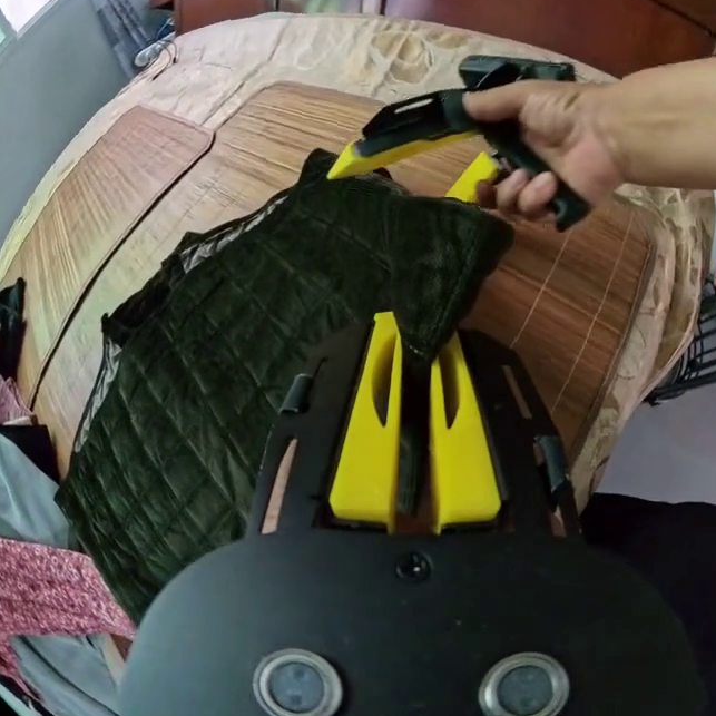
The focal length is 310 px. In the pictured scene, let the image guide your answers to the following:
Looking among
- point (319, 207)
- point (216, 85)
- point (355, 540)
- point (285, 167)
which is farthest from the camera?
point (216, 85)

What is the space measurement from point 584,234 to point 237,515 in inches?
17.70

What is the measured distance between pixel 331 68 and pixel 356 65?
0.054 metres

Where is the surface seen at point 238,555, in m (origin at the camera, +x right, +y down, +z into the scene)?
(-0.025, 0.039, 0.054)

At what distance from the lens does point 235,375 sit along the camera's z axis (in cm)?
28.7

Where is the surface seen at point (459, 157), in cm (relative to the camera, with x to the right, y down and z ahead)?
(12.0, -25.0, 32.7)

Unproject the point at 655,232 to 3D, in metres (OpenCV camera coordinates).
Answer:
(0.353, -0.145, 0.244)

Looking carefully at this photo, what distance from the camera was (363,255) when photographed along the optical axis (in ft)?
0.925

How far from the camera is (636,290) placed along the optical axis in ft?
0.793

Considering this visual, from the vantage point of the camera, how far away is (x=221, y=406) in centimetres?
28.3

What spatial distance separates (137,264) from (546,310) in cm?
54.6

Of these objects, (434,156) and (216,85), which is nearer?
(434,156)

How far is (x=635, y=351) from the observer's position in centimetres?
23.4

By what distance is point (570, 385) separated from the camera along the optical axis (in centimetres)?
24.6

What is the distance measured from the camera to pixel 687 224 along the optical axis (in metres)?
0.230

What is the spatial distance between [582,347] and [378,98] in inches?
18.29

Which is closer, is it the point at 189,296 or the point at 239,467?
the point at 239,467

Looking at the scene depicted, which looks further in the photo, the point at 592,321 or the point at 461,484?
the point at 592,321

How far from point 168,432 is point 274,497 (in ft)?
0.950

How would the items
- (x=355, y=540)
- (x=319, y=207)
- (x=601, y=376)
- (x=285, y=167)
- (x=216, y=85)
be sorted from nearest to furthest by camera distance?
(x=355, y=540)
(x=601, y=376)
(x=319, y=207)
(x=285, y=167)
(x=216, y=85)

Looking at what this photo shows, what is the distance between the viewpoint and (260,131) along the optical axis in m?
0.420

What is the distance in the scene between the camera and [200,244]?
1.134 feet

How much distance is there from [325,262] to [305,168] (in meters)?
0.140
